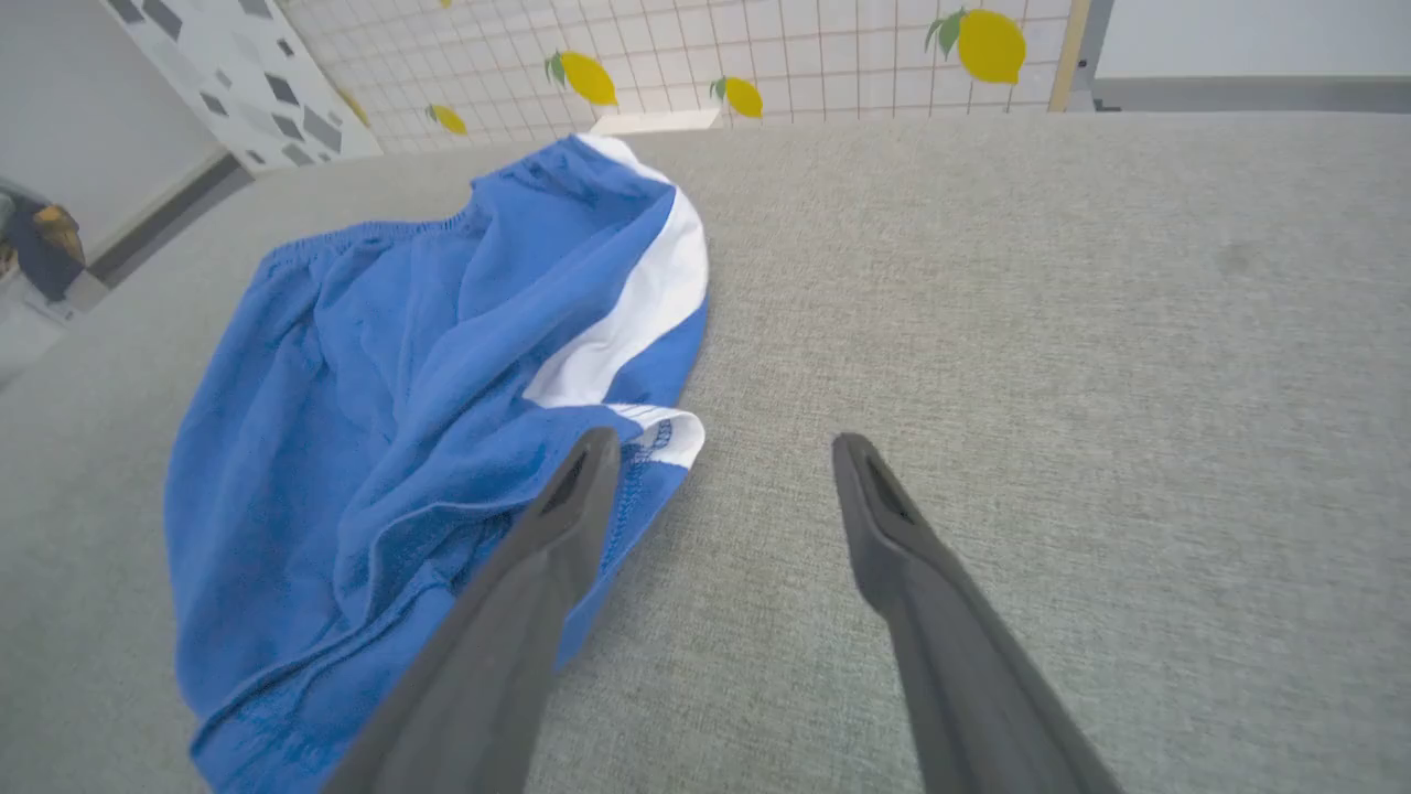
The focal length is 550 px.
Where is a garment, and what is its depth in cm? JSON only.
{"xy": [463, 338], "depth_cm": 19.7}
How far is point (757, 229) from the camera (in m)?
0.262
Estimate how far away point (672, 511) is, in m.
0.179
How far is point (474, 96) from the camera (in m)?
0.963
